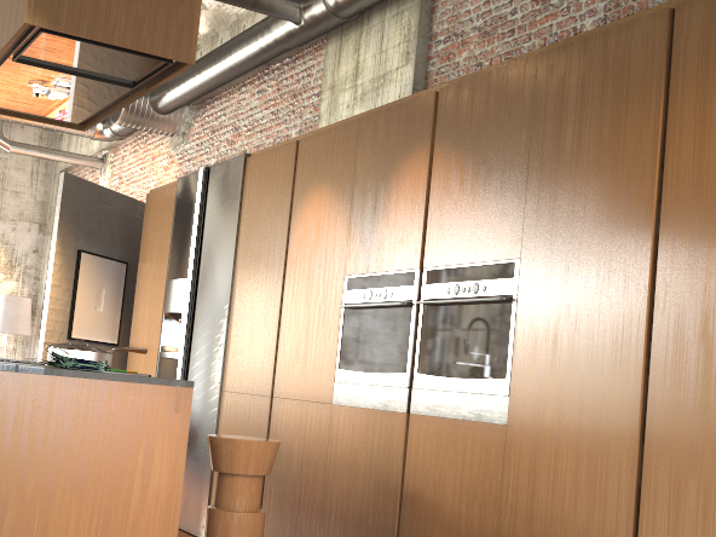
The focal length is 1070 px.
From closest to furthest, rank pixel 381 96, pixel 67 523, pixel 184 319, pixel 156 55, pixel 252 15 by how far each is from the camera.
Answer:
pixel 67 523 → pixel 156 55 → pixel 381 96 → pixel 184 319 → pixel 252 15

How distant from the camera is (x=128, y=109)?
12088 millimetres

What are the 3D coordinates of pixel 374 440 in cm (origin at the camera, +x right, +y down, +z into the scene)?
(9, 98, 607)

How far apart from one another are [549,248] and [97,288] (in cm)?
702

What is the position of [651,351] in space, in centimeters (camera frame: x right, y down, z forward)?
(118, 33, 429)

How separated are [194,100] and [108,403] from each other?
28.0 ft

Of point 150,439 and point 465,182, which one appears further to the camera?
point 465,182

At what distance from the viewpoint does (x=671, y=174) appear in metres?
4.33

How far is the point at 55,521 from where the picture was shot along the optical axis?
12.7ft

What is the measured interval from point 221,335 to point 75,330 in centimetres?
299

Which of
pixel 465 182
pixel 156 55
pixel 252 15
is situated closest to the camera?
pixel 156 55

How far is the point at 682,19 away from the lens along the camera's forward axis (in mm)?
4407

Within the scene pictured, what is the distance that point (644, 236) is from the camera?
4.42 metres

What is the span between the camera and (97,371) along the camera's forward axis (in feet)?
14.1

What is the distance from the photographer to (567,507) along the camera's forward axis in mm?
4584

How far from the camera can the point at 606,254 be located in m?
4.60

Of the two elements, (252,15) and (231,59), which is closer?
(231,59)

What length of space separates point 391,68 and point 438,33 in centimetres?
50

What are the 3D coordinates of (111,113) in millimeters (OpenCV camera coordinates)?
(-1193, -752, 5235)

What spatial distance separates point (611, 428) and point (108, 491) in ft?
6.68

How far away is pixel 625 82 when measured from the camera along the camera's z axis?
4653mm

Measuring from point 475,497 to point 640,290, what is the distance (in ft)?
4.62

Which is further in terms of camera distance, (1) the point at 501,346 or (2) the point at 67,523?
(1) the point at 501,346
